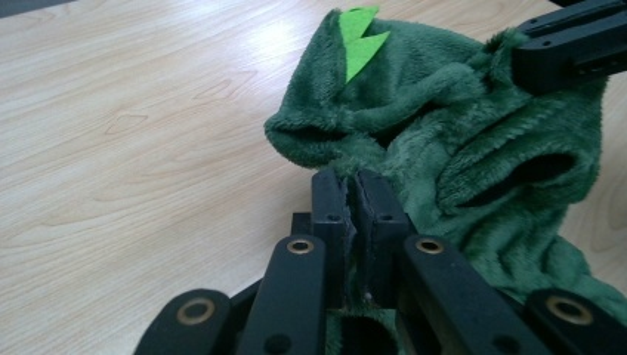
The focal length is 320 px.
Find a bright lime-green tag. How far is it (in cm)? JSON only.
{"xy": [355, 18], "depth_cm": 14.7}
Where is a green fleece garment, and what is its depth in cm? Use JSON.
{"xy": [484, 151], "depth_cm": 14.1}
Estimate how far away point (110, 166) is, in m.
0.220
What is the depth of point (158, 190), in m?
0.213
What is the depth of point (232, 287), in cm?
18.3
